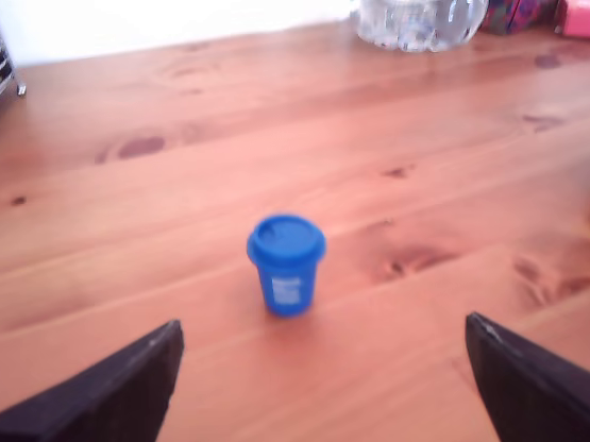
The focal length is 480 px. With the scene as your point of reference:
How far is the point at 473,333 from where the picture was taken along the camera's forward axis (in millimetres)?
120

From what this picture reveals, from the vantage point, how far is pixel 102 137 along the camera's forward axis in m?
0.377

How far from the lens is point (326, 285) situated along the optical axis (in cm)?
25.0

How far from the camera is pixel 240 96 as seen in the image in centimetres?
43.6

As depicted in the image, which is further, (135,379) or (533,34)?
(533,34)

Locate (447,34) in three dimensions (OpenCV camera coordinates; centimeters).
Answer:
(16.0, -19.7, 50.8)

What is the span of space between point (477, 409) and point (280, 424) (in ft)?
0.264

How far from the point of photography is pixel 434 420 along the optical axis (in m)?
0.191

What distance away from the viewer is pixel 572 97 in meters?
0.423

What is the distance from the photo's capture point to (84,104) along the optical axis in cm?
42.3

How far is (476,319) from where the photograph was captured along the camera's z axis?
4.84 inches

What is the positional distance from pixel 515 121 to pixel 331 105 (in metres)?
0.151

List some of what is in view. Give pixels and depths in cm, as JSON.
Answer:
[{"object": "blue capsule", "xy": [284, 264], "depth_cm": 20.7}]

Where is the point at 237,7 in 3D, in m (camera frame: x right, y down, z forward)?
(-0.064, -0.239, 0.543)

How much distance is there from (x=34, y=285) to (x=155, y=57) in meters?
0.329

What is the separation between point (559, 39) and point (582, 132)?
22.5cm

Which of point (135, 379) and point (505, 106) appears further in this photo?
point (505, 106)

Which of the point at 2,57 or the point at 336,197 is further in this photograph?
the point at 2,57
